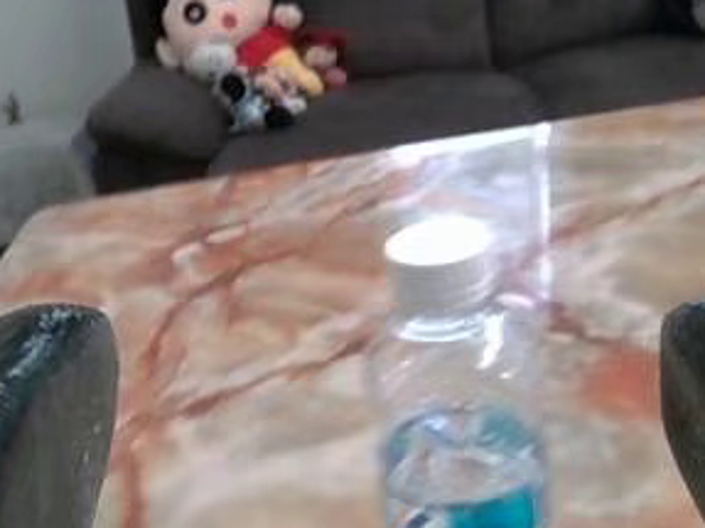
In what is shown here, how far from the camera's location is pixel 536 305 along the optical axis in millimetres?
533

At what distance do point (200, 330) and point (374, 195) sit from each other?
0.709 ft

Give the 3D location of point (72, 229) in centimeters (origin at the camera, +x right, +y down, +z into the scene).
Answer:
(-21.9, -2.7, 76.8)

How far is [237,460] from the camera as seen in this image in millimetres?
441

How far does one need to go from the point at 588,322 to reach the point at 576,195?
7.32 inches

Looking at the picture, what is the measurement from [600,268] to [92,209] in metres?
0.43

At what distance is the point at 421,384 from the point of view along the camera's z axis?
279mm

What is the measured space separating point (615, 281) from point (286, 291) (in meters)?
0.19

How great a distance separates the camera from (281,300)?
588 mm

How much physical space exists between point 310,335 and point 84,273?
212 mm

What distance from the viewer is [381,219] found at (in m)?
0.69

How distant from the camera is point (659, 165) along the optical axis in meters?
0.71

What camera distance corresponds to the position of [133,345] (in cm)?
56.1

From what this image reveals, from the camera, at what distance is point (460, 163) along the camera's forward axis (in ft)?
2.54

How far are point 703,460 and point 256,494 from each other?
33.8 centimetres

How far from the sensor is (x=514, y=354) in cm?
27.6

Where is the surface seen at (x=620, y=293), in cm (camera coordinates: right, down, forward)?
(14.0, 1.5, 53.2)

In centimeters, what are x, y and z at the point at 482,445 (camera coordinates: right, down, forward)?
(3.5, 5.0, 27.7)
